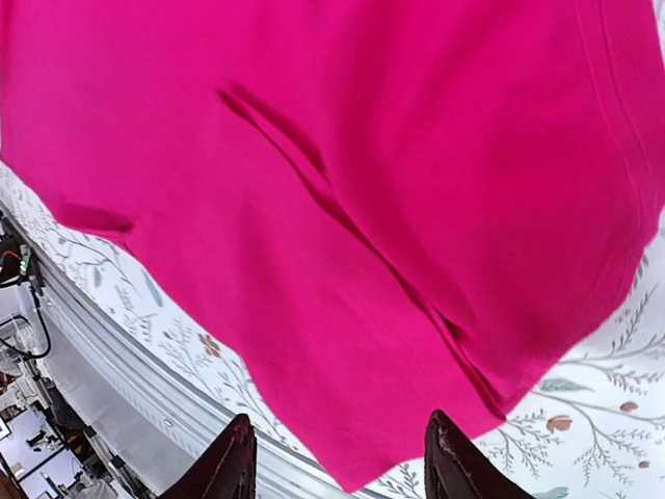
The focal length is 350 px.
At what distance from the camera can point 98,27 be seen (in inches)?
6.38

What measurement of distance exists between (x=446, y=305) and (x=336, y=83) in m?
0.082

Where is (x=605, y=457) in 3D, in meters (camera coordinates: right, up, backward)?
(0.127, -0.099, -0.112)

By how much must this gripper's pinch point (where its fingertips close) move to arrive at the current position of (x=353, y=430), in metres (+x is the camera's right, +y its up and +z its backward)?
(0.008, -0.032, -0.055)

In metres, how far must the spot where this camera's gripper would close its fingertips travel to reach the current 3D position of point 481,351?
0.056

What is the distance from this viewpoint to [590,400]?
0.109 metres

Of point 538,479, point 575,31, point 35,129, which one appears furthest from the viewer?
point 35,129

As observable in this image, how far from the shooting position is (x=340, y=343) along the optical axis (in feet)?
0.466

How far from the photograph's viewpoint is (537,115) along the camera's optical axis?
0.089 m

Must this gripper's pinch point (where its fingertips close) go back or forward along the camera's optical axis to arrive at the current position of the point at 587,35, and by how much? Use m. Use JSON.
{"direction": "back", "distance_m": 0.021}

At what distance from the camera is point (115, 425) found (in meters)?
0.452

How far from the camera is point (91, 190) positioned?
0.220 metres

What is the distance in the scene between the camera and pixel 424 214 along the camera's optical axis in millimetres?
113

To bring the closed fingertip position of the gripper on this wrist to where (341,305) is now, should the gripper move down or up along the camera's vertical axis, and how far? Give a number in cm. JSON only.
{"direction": "up", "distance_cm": 3.0}

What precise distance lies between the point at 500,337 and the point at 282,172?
3.82 inches

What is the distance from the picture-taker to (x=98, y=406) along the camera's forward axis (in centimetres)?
46.8

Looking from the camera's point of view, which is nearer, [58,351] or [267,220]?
[267,220]

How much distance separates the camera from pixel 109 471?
693 mm

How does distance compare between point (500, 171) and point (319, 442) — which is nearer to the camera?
point (500, 171)

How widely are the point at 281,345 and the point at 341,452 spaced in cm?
6.2

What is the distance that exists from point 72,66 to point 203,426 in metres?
0.309

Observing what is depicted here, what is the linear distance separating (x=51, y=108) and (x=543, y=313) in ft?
1.200

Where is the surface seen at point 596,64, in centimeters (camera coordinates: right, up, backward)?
(7.7, 5.4, -7.4)

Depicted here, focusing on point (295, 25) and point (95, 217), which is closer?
point (295, 25)

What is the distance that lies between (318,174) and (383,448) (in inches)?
4.86

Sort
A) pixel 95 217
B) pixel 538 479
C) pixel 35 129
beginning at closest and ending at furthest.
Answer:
pixel 538 479 < pixel 95 217 < pixel 35 129

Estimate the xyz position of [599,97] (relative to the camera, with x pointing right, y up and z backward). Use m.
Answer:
(0.078, 0.044, -0.077)
